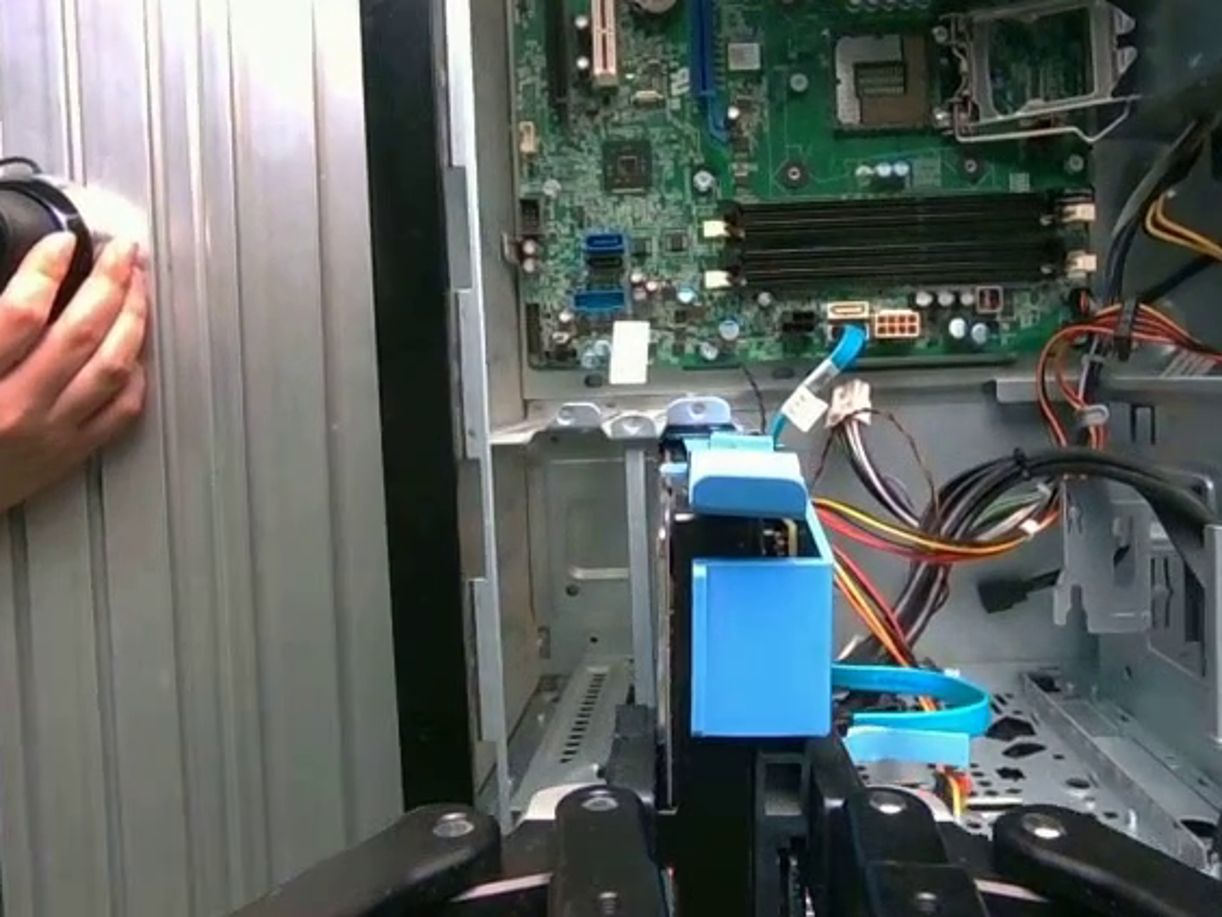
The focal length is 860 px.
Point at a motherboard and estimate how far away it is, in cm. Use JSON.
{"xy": [809, 100], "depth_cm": 36.6}
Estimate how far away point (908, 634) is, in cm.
31.8
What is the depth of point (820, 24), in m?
0.364
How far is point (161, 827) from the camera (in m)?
0.412
